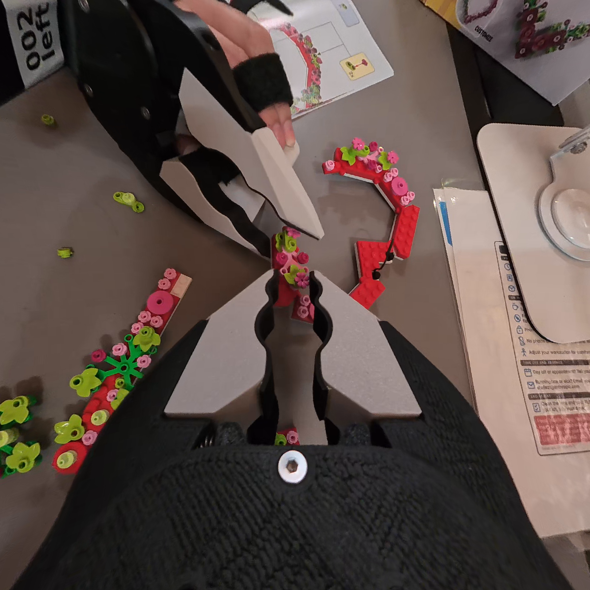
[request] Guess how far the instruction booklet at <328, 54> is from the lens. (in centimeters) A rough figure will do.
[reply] 24
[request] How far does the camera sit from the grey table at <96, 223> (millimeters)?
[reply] 177
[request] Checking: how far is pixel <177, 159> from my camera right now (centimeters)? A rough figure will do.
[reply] 15
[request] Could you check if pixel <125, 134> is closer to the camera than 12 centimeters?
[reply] no
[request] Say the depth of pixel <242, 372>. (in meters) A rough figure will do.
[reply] 0.07
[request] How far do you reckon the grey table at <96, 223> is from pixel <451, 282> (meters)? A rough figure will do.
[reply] 0.28
